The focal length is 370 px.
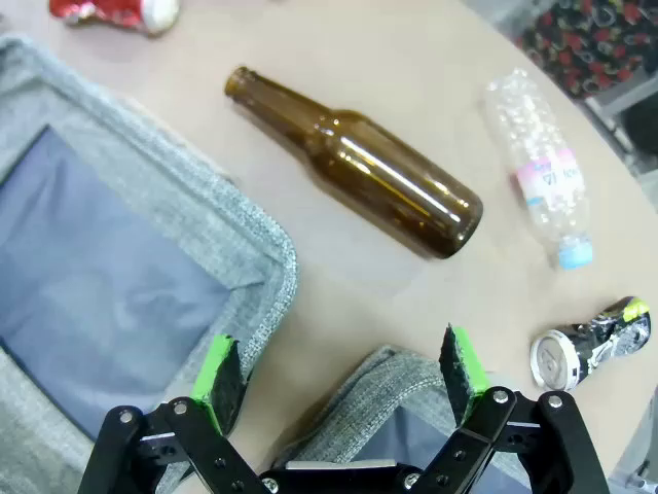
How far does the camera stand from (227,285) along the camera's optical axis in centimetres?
24.7

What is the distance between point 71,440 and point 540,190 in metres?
0.41

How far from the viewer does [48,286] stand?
22.7 cm

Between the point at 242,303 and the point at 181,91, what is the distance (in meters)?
0.17

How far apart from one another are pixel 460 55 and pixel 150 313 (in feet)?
1.12

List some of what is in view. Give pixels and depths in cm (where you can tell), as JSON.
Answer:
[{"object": "clear plastic bottle", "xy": [539, 170]}, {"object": "brown bottle", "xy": [359, 164], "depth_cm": 23.0}, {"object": "dark can", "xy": [591, 340], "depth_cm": 24.7}]

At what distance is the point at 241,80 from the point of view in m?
0.24

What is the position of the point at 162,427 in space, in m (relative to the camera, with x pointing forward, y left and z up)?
(0.089, 0.046, -0.047)

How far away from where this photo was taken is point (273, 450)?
24.7 centimetres

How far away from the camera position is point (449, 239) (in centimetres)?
23.7

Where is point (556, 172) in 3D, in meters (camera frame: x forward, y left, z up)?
(0.253, -0.178, 0.064)

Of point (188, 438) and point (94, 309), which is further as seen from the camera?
point (94, 309)

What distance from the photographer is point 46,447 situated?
185 mm

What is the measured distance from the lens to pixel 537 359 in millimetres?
282

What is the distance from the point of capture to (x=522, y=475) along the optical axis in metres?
0.26

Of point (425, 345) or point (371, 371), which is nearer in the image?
point (371, 371)

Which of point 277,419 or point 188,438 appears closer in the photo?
point 188,438

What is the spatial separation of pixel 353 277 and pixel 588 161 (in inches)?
11.07
